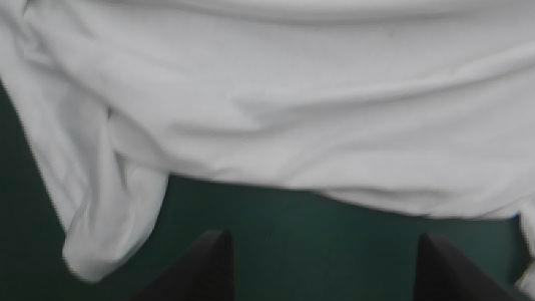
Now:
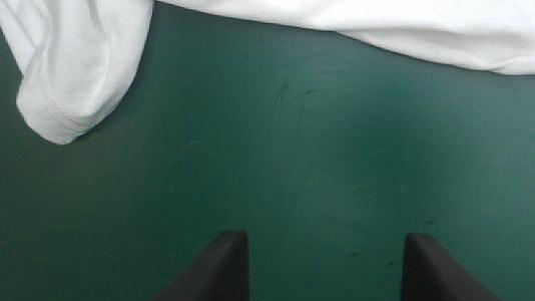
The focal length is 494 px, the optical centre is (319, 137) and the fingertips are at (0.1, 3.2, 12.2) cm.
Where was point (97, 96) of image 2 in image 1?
[125, 244]
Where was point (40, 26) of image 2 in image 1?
[81, 193]
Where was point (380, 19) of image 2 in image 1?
[338, 182]
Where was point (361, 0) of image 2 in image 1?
[324, 169]
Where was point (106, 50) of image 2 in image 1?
[133, 211]
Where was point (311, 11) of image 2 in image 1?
[287, 178]
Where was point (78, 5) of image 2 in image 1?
[113, 179]
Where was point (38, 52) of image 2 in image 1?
[80, 213]
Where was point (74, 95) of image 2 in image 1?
[107, 245]
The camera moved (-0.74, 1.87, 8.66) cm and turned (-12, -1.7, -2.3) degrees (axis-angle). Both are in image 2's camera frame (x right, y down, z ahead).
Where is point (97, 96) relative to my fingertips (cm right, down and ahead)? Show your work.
Match in image 1: (125, 244)
Lens distortion: small
Without the rotation = (125, 244) rotated by (12, 1.7, 2.3) degrees = (144, 131)
Shift in x = 144 - 97 = 47 px
Pixels from centre = 144 - 319 = -175 px
Depth = (focal length · move right - pixels from centre · move ahead) / shift = (494 · (-0.74) - (-175) · 8.66) / 47 = (-365.56 - (-1515.5)) / 47 = 1149.94 / 47 = 24.5 cm
Right of the camera = (x - centre x) · depth / focal length = (97 - 319) · 24.5 / 494 = -11.0 cm
Down from the camera = (y - centre y) · depth / focal length = (96 - 137) · 24.5 / 494 = -2.0 cm
From the fingertips = (right, down, depth) - fingertips = (-11.0, -2.0, 24.5) - (0.1, 3.2, 12.2) = (-11.1, -5.2, 12.3) cm
Between the fingers? no
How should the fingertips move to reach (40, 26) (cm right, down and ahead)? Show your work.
Match in image 1: (81, 193)
Lens distortion: small
Without the rotation = (81, 193) rotated by (12, 1.7, 2.3) degrees = (99, 80)
Shift in x = 99 - 40 = 59 px
Pixels from centre = 99 - 319 = -220 px
Depth = (focal length · move right - pixels from centre · move ahead) / shift = (494 · (-0.74) - (-220) · 8.66) / 59 = (-365.56 - (-1905.2)) / 59 = 1539.64 / 59 = 26.1 cm
Right of the camera ≈ -14.6 cm
Down from the camera ≈ -5.8 cm
From the fingertips = (right, down, depth) - fingertips = (-14.6, -5.8, 26.1) - (0.1, 3.2, 12.2) = (-14.7, -9.0, 13.9) cm
Between the fingers? no
